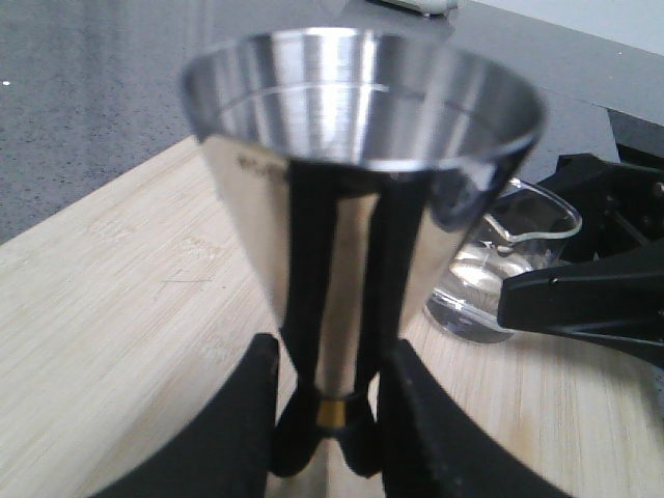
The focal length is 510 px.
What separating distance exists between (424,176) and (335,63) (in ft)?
0.19

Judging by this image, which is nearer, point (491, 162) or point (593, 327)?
point (491, 162)

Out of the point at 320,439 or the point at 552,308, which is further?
the point at 552,308

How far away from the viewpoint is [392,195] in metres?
0.07

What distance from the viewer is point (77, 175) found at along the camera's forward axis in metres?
0.29

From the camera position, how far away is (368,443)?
11.0 cm

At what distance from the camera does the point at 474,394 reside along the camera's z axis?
217 millimetres

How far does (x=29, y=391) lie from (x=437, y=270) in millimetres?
151

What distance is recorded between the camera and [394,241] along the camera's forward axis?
0.08 meters

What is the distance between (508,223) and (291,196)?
0.609ft

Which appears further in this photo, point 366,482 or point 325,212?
point 366,482

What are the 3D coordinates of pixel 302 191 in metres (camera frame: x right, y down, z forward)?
(-0.004, -0.005, 0.068)

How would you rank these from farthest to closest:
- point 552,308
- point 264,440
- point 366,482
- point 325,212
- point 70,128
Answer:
point 70,128 > point 552,308 > point 366,482 > point 264,440 > point 325,212

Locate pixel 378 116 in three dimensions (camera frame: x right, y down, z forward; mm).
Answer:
(11, -27, 122)

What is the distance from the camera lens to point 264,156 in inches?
2.62

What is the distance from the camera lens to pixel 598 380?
24.0 cm

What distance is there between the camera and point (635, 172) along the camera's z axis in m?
0.23

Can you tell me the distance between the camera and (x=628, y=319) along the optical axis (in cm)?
19.7

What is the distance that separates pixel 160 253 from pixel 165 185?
0.06 meters

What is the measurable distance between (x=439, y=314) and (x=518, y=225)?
55 mm

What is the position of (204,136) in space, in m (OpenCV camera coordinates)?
(-0.021, -0.015, 0.083)

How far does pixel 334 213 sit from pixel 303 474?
0.09 m

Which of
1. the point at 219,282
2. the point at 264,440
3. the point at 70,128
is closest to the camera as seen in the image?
the point at 264,440
